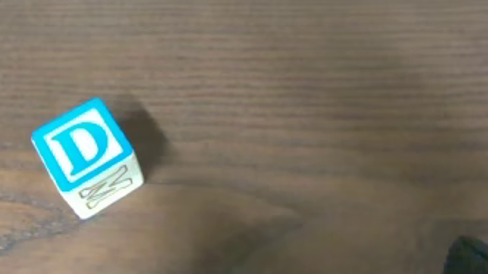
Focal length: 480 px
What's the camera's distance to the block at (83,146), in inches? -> 7.0
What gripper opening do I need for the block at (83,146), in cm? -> 3.0
